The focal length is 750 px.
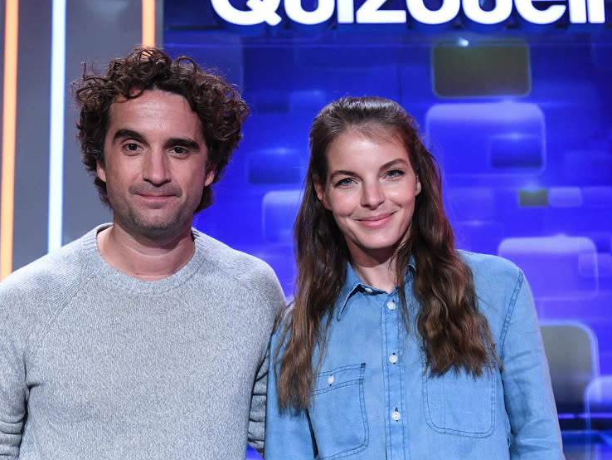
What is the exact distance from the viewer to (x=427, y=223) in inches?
66.4

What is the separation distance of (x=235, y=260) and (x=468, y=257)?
57 cm

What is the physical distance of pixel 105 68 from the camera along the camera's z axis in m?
3.17

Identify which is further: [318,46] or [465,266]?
[318,46]

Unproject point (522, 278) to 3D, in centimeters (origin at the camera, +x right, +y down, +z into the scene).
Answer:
(46, 10, 160)

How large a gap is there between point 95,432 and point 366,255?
0.70 meters

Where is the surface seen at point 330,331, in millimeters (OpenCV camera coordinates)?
(53, 223, 1641)

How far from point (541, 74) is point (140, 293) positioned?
255cm

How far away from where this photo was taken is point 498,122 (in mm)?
3540

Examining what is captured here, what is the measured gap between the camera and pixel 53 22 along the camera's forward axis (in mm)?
3239

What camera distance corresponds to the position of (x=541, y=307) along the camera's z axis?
3.50 metres

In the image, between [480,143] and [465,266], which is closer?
[465,266]

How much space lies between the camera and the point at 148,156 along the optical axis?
5.47ft

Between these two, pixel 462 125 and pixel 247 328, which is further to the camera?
pixel 462 125

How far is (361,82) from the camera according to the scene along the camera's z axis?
11.5 feet

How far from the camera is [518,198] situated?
11.5 feet

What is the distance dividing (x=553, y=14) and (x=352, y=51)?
92 cm

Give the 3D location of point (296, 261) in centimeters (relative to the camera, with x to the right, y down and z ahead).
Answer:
(-2, 8, 176)

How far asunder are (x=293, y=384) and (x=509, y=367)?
1.47 feet

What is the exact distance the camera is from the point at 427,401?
4.98 ft

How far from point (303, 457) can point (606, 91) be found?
8.76 feet
